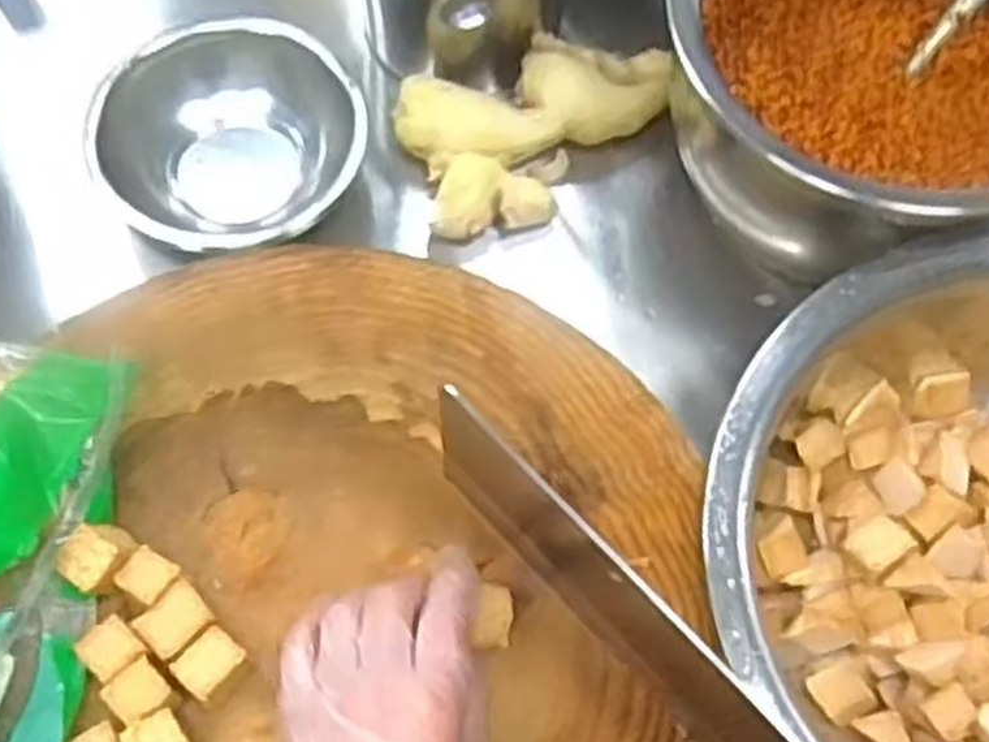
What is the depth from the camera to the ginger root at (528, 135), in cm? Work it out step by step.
Edge pixels: (402, 149), (671, 60)
Actual span across the line of sight ~ 18.2 cm
Span in pixels = sqrt((671 - 402)**2 + (149 - 60)**2) = 283 px
Focal length ~ 1030 px
Distance from the camera = focal length * actual span / span in pixels = 1030 * 18.2 / 283 = 66.2 cm
